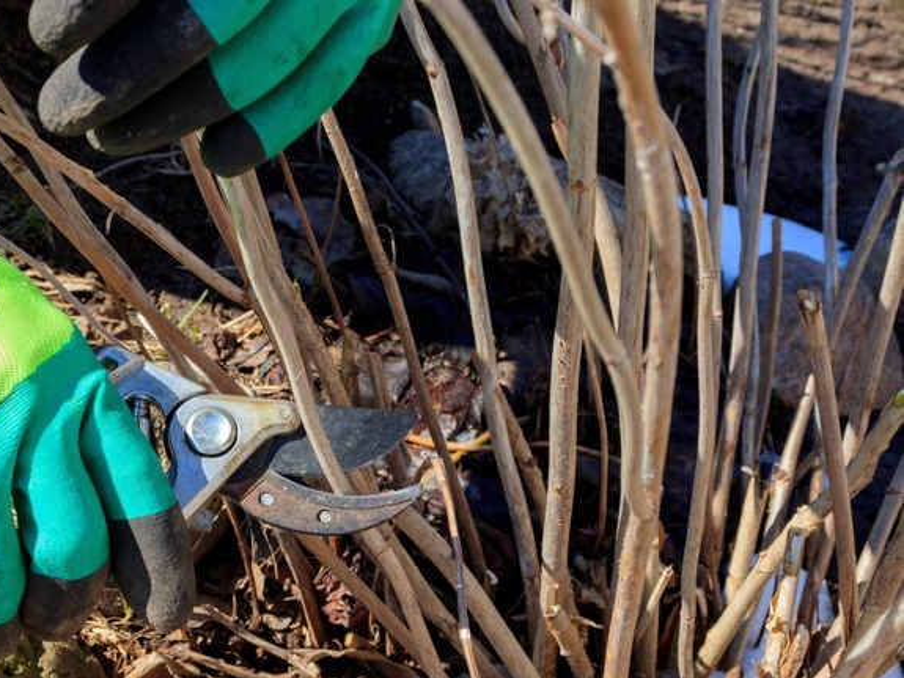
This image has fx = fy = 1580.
the rusty metal blade seen at (319, 507) width ... 14 mm
